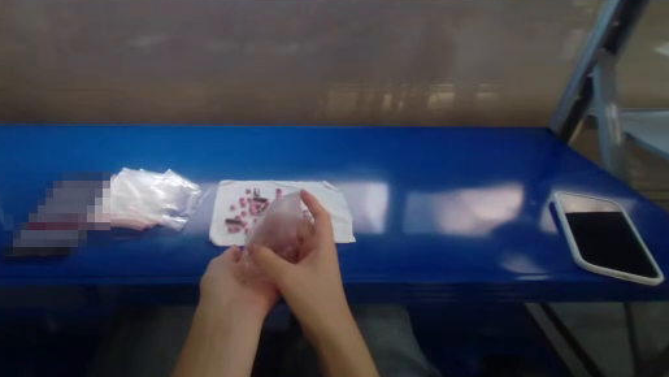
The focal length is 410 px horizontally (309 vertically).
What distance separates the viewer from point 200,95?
3.416 ft

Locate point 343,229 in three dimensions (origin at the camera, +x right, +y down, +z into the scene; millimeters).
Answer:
(8, 60, 539)

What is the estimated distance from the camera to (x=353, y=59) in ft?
2.998

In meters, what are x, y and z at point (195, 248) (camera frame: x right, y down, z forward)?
(-0.162, 0.089, 0.514)

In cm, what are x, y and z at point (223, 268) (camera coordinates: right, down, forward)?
(-9.7, 8.8, 39.2)

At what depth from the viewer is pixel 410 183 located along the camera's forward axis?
1.059 metres

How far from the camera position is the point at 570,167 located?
0.855 metres

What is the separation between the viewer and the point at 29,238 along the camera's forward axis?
46.2cm

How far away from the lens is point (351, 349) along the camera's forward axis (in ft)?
1.186

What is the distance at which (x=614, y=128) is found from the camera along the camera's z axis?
73.5 cm

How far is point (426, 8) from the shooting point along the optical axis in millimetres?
789

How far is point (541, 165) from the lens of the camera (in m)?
0.885
